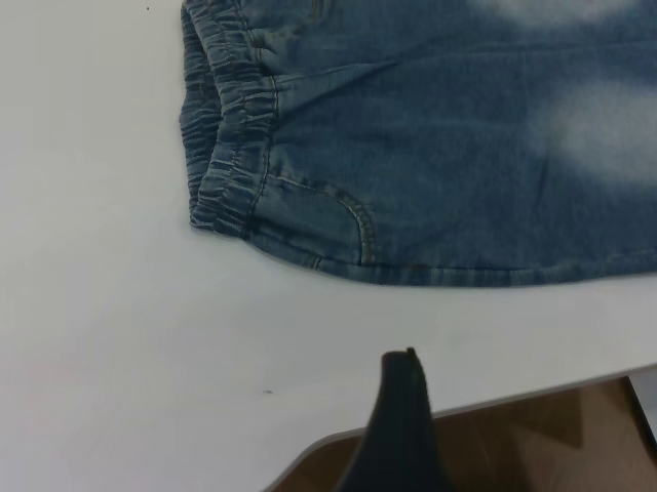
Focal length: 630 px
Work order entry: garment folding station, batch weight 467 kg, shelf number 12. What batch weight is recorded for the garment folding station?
The recorded batch weight is 467 kg.

What's the distance between the waistband at x=232, y=112 and the surface at x=198, y=124?
roughly 3.0 centimeters

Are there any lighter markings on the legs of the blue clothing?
Yes, there are pale, faded patches on the legs.

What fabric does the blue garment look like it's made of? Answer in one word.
Denim

What distance separates the surface at x=412, y=252 from the surface at x=169, y=49?
roughly 28.0 centimeters

Could you estimate how far the surface at x=495, y=393 is from the camera?
roughly 41.5 centimeters

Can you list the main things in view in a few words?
Blue pants, white tabletop, dark gripper finger, brown floor

